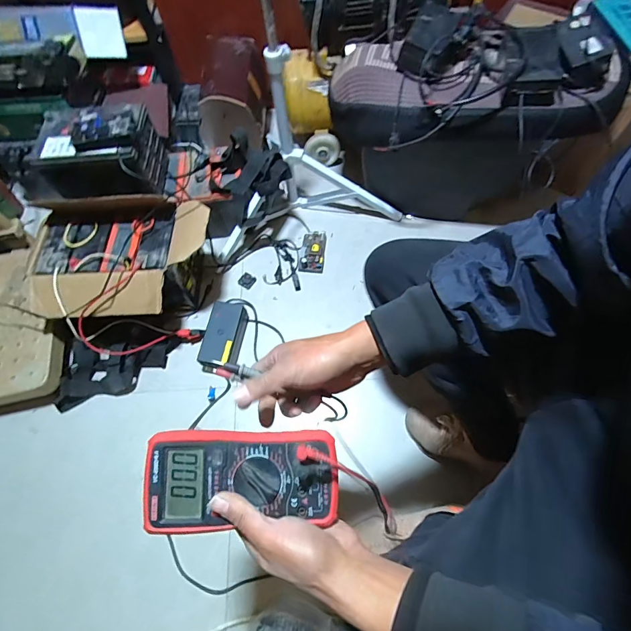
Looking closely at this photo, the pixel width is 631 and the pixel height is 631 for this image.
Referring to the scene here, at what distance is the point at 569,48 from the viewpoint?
719mm

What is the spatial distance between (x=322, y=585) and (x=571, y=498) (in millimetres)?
265

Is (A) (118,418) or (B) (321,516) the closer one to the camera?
(B) (321,516)

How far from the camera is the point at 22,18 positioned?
0.905 meters

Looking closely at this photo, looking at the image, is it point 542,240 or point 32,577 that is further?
point 32,577

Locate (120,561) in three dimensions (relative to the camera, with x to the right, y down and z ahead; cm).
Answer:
(-40.2, 50.6, 76.9)

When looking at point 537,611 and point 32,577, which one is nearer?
point 537,611

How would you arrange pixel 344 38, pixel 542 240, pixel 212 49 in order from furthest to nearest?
pixel 212 49 > pixel 344 38 > pixel 542 240

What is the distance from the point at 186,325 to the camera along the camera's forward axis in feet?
3.207

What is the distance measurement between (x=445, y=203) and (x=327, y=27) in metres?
0.528

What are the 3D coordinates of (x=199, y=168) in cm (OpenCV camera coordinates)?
(-31.1, -39.3, 99.8)

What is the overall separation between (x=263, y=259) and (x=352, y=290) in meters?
0.265

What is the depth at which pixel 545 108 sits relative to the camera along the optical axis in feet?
2.432

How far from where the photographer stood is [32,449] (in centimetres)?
86.3

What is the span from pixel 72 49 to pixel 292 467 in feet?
3.718

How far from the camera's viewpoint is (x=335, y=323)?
3.341ft

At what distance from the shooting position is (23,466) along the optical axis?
85.0cm

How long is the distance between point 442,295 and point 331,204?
0.835m

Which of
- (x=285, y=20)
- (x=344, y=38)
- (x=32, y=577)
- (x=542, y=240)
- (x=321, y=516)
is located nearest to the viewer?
(x=542, y=240)

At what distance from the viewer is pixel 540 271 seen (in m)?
0.323

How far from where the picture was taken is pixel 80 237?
89.1 cm

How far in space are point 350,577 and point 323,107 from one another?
106.8 cm

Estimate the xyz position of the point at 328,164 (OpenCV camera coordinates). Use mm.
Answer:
(41, -473, 1169)
